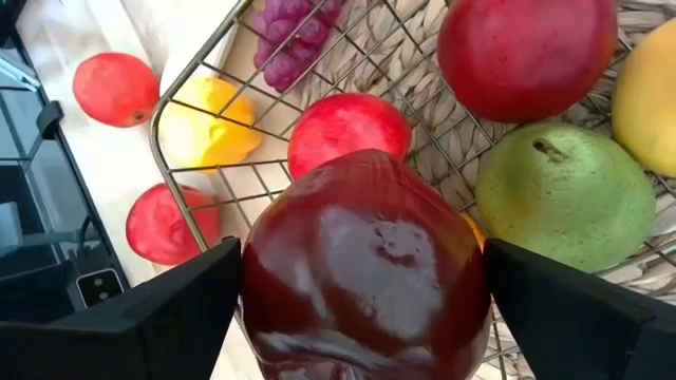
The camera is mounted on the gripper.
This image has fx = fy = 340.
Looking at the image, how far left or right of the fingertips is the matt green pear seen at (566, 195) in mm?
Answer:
82 millimeters to the right
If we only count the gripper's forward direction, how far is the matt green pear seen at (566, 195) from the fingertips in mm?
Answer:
32 millimeters
